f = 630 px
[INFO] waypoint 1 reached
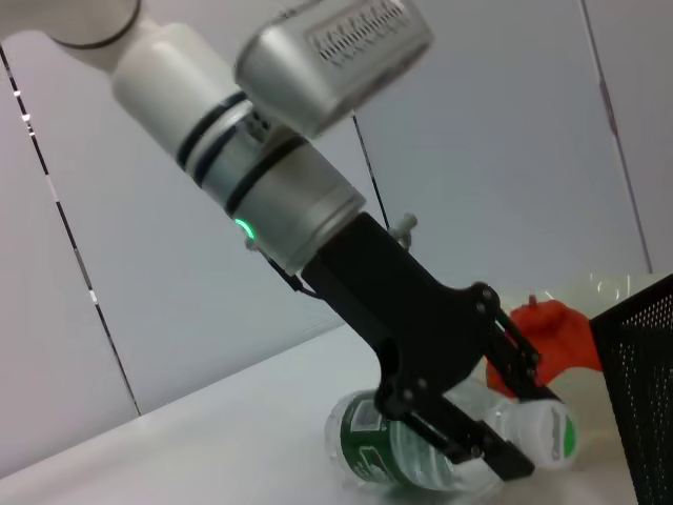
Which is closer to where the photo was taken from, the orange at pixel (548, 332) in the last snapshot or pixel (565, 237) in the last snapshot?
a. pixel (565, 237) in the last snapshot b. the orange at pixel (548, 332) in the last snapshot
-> b.
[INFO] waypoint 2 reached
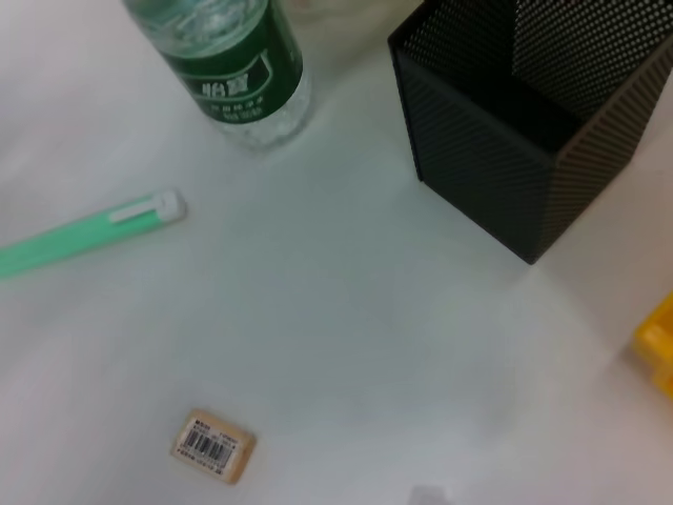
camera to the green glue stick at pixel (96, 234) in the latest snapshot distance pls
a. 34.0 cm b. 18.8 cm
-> a.
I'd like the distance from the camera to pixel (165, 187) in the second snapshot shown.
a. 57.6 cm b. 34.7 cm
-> b.
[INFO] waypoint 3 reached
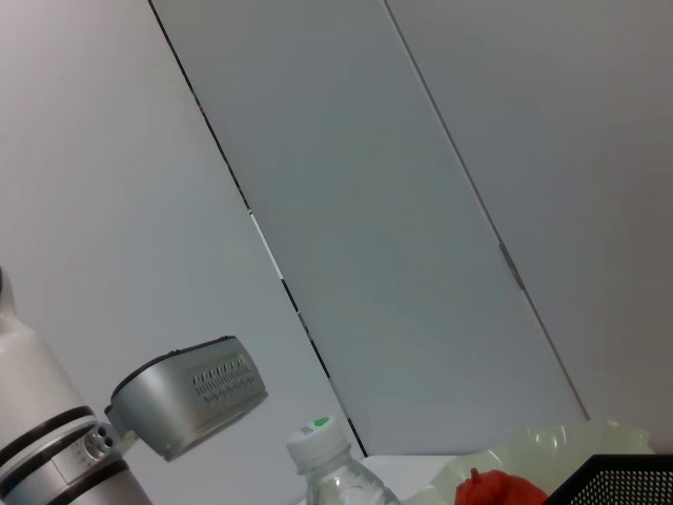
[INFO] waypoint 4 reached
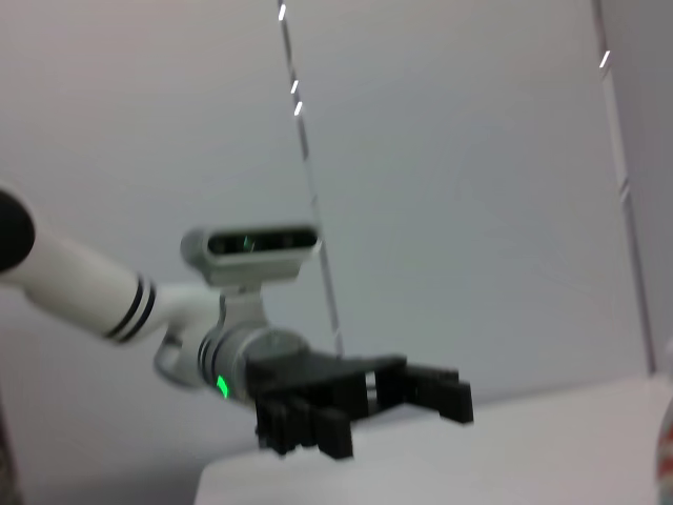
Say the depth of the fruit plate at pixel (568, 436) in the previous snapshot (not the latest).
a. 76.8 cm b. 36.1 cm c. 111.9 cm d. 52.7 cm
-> d.
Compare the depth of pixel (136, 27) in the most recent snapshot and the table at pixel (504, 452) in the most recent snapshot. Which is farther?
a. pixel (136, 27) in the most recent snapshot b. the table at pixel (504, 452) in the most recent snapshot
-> a.
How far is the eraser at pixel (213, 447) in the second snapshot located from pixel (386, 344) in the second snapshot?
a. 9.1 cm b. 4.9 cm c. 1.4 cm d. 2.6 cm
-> a.
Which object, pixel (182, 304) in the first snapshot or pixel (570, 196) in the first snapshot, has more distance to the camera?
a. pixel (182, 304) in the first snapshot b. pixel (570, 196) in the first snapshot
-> a.
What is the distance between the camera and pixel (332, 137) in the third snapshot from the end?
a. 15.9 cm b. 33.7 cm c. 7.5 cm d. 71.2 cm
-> b.
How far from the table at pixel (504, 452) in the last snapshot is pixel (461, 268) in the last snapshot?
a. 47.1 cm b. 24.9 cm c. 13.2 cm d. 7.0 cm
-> b.
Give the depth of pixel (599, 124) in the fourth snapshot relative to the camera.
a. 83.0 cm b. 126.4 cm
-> a.
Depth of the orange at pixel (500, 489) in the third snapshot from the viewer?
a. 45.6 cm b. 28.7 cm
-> a.
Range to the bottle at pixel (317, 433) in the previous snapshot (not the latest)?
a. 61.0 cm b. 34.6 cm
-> b.
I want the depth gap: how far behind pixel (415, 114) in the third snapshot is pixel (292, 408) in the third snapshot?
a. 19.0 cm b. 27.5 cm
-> b.
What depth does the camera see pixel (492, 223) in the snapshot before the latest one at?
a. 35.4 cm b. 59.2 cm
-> b.
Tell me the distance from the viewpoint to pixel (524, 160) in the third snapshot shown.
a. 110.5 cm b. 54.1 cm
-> b.
